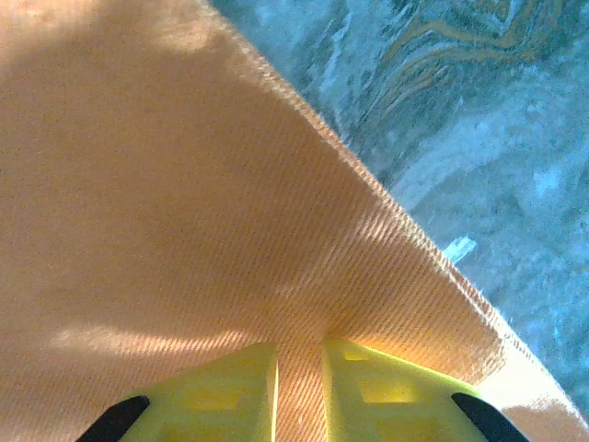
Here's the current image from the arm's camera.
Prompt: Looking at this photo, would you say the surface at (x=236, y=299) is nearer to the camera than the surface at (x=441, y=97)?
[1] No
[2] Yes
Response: 1

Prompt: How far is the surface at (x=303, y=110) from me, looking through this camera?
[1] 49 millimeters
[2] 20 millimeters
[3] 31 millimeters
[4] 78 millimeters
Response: 4

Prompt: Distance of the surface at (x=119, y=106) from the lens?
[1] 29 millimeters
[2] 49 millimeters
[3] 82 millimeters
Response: 3

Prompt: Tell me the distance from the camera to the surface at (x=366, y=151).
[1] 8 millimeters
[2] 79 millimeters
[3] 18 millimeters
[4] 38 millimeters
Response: 2

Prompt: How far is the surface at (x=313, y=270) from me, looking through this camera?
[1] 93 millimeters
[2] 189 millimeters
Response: 1

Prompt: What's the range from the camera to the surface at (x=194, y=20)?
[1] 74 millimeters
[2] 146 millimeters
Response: 1

